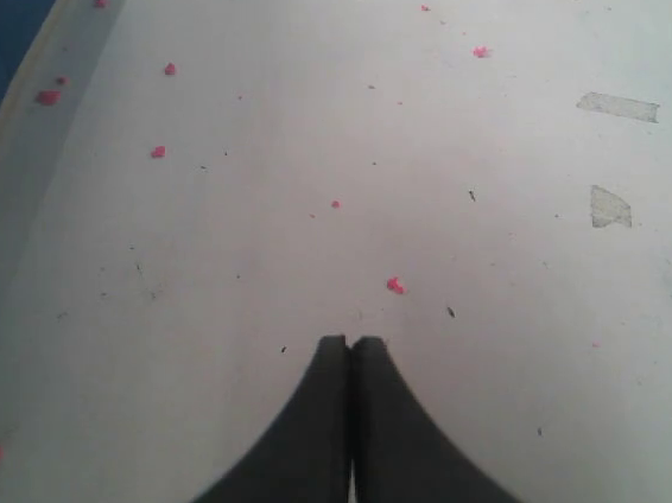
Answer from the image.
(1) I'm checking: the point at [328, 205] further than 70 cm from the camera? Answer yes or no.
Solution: no
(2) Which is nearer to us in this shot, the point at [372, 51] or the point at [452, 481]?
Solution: the point at [452, 481]
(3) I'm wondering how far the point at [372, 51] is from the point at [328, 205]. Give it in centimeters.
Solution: 14 cm
